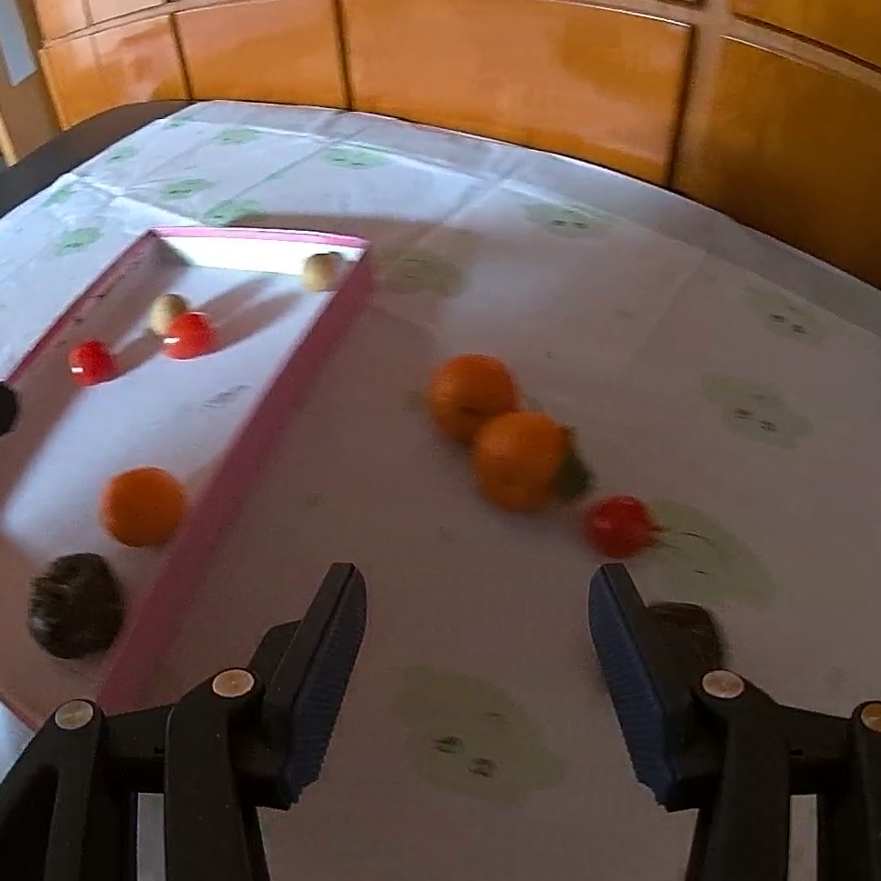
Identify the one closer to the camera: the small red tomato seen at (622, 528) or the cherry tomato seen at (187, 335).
small red tomato
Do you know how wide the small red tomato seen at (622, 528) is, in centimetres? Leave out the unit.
2.6
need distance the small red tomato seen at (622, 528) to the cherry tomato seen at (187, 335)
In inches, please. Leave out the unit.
9.5
